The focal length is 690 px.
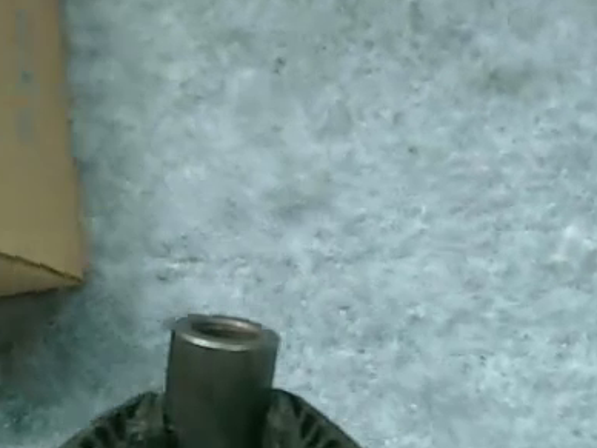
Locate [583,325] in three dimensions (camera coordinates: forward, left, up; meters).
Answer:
(0.162, -0.065, -0.023)

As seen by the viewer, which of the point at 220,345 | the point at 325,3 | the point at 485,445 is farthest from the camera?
the point at 325,3

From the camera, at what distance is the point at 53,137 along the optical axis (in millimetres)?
175

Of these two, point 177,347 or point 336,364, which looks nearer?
point 177,347

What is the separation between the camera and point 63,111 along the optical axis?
0.185 m

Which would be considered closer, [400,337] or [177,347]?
[177,347]

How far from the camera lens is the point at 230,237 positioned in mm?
178

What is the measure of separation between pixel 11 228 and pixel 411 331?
9.4cm

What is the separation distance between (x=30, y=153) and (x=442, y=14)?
107 millimetres

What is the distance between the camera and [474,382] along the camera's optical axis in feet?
0.533

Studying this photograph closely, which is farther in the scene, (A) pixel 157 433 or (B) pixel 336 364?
(B) pixel 336 364

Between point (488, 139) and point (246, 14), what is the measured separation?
0.071m

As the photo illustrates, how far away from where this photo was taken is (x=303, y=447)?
0.353 ft

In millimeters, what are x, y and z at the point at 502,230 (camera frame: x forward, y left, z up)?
(170, -48, -2)

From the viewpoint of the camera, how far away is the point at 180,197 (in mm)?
181

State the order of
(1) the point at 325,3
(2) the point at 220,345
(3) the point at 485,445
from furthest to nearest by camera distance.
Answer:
(1) the point at 325,3 → (3) the point at 485,445 → (2) the point at 220,345

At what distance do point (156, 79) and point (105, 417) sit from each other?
0.106 metres

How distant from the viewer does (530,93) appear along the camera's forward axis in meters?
0.176

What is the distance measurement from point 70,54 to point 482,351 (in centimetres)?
13.5

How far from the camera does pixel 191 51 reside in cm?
18.9

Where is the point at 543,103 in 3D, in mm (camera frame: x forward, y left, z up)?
(175, -59, 29)

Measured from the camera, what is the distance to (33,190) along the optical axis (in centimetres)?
15.8

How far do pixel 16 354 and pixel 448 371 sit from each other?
0.111 metres
